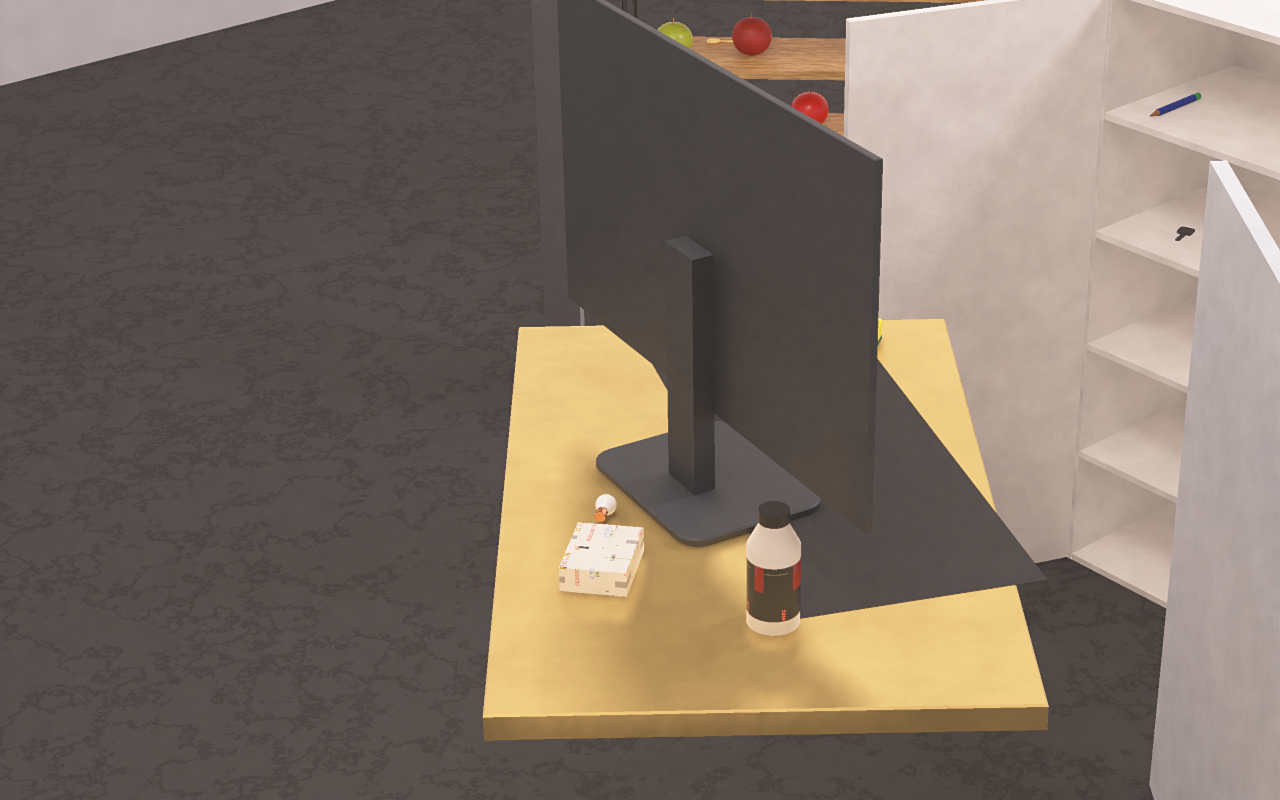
Question: Please tell me the depth of the box near [601, 559] as seen from the camera.
Answer: 2.37m

Question: Would the spot at [187, 133] be farther from the viewpoint than the bottle near [773, 572]?
Answer: yes

Question: Between the monitor near [722, 277] and the spot at [64, 505], which is at greater depth?
Answer: the spot at [64, 505]

Question: Depth to the bulb near [604, 507], please.
Answer: 2.48m

Question: Between the spot at [645, 149] and the spot at [1057, 741], how much farther out is the latter?
Answer: 0.85m

Question: From this vantage point, how far off is the spot at [600, 166]?
Answer: 2.58m

Question: Range to the spot at [1223, 334]?
Answer: 2.77m

Question: What's the range from the camera to the spot at [787, 178]?
Answer: 2.23m

